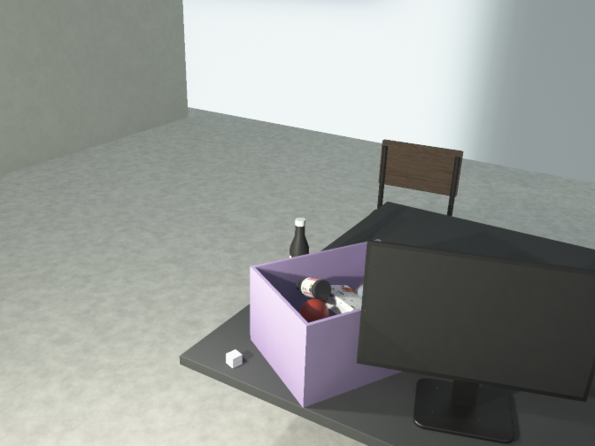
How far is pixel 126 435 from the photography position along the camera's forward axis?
2.122m

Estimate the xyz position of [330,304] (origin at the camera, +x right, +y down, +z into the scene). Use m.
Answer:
(0.086, 0.212, 1.441)

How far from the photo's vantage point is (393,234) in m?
2.173

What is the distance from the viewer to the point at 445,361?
1229mm

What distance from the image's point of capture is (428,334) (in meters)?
1.214

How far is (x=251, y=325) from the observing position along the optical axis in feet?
4.890

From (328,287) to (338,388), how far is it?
0.248m

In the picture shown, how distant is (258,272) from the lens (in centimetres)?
140.1

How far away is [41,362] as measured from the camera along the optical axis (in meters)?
2.513

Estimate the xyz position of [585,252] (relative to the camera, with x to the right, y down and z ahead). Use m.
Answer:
(1.103, 0.114, 2.072)

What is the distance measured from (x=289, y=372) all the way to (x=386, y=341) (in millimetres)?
245

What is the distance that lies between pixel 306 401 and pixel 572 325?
59.9 cm

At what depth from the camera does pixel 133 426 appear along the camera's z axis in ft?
7.097

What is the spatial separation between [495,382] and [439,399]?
14.3cm

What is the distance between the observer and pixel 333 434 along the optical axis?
2.131m

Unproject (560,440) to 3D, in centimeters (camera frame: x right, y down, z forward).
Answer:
(57.4, 47.7, 118.9)

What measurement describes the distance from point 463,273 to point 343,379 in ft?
1.276

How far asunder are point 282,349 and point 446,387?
1.339 feet
